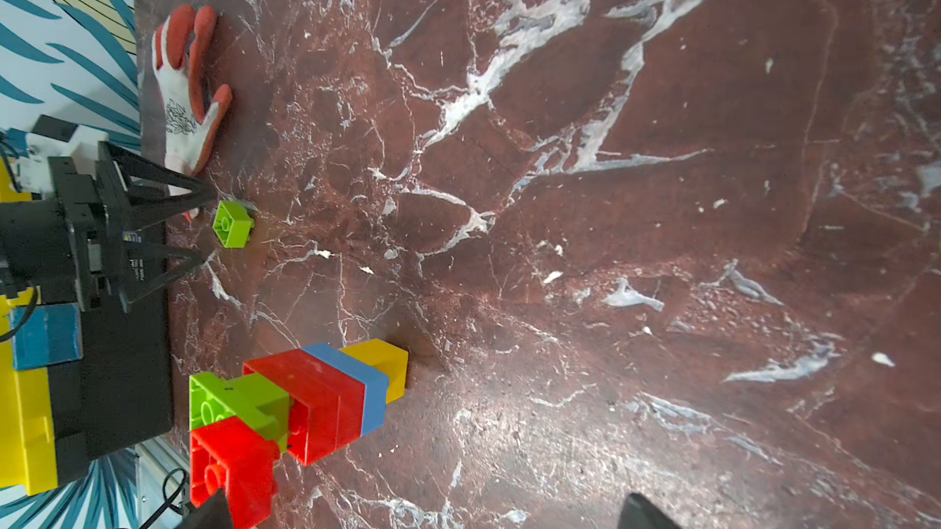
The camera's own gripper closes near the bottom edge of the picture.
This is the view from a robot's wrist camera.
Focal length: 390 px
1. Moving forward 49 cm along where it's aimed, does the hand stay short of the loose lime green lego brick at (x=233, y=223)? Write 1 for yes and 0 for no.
0
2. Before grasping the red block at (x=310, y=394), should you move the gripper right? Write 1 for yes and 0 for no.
0
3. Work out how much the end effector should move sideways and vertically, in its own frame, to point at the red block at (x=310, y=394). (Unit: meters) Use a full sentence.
In the gripper's frame, pointing the fingers straight at the red block at (x=310, y=394) calls for a shift of 0.061 m left and 0.048 m down.
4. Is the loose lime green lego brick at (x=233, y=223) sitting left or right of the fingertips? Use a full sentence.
To bring the tool in line with the loose lime green lego brick at (x=233, y=223), nudge it left.
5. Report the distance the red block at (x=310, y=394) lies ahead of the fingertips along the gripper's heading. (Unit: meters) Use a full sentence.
Projected onto the approach axis, the distance from the fingertips to the red block at (x=310, y=394) comes to 0.096 m.
